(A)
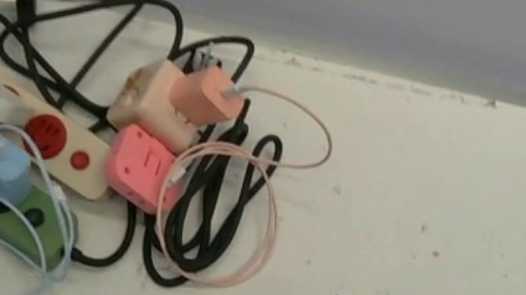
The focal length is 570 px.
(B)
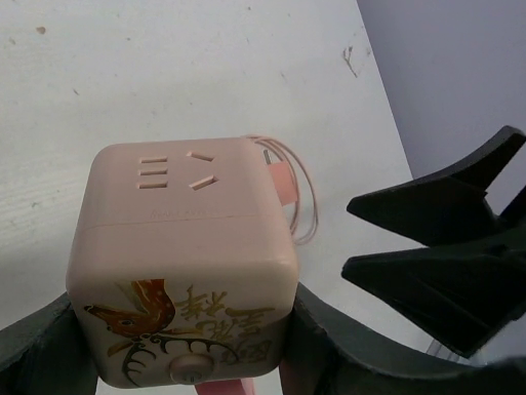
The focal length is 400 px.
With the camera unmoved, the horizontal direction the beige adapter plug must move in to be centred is right.
